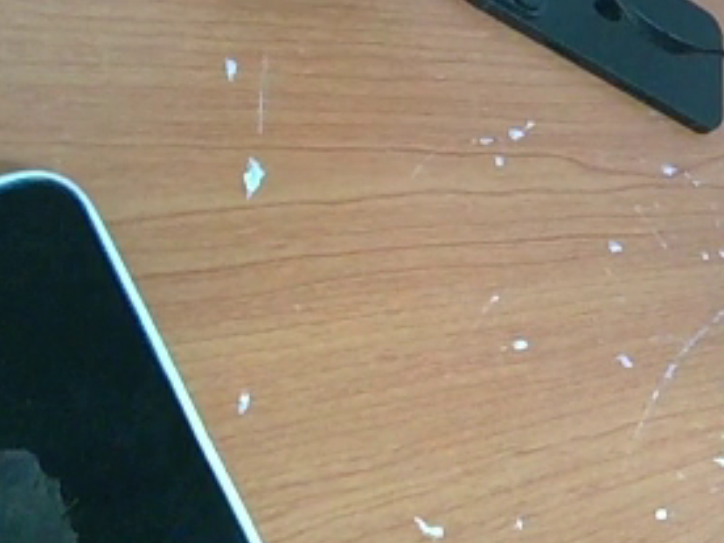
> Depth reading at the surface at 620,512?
The surface at 620,512 appears at a camera distance of 35.9 centimeters.
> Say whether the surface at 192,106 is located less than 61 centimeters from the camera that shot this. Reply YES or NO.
YES.
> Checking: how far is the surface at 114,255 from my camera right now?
Measured from the camera, the surface at 114,255 is 29.0 centimeters away.
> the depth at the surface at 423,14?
In this image, the depth of the surface at 423,14 is roughly 39.0 centimeters.
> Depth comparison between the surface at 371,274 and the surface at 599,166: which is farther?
Between the surface at 371,274 and the surface at 599,166, the greater distance from the camera belongs to the surface at 599,166.
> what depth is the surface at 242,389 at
Along the camera's viewing axis, the surface at 242,389 is 30.9 centimeters out.
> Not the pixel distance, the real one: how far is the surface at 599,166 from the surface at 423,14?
distance from the surface at 599,166 to the surface at 423,14 is roughly 9.5 centimeters
